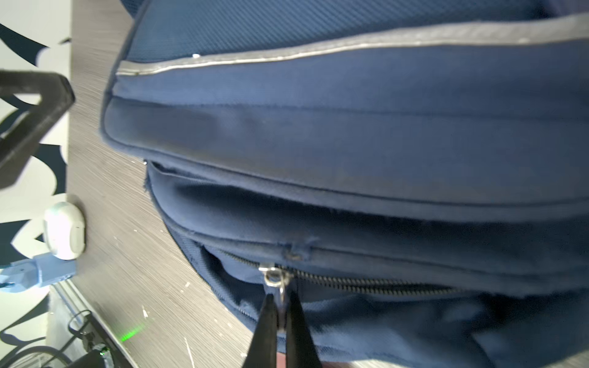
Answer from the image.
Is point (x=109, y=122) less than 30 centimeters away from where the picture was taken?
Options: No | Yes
Yes
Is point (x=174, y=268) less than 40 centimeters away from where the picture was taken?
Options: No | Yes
Yes
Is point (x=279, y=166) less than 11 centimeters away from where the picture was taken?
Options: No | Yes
Yes
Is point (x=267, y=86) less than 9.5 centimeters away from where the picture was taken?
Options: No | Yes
Yes
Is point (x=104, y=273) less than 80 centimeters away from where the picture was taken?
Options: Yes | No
Yes
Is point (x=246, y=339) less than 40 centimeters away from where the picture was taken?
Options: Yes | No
Yes
